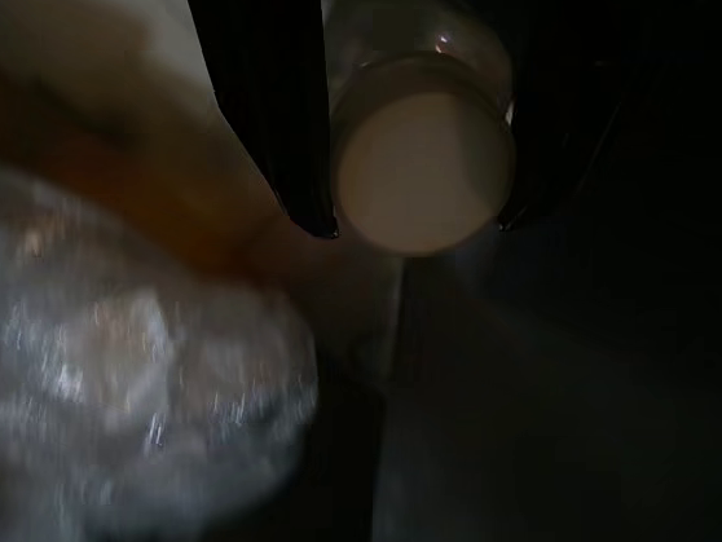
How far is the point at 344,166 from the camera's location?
3.43 inches

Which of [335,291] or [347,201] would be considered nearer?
[347,201]

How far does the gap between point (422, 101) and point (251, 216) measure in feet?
2.826

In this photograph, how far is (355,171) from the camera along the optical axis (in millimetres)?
88

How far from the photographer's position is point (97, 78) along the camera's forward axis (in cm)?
89.7

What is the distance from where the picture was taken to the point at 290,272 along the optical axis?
2.918 ft

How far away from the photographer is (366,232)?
9.3cm

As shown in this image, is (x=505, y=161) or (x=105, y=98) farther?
(x=105, y=98)

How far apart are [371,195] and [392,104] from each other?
0.051 feet

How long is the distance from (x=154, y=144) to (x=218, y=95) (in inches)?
36.23

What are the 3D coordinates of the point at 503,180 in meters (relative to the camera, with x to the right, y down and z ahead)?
(0.024, -0.015, 0.087)

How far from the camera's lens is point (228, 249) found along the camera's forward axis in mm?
814

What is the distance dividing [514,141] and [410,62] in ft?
0.076

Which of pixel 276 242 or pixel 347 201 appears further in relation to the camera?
pixel 276 242

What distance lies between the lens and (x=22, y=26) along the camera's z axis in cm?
88.7

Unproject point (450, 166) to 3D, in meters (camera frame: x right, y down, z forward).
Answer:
(0.015, -0.018, 0.088)

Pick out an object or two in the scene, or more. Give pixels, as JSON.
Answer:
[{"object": "clear bottle", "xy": [421, 161]}]

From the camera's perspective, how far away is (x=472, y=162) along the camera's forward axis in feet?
0.287
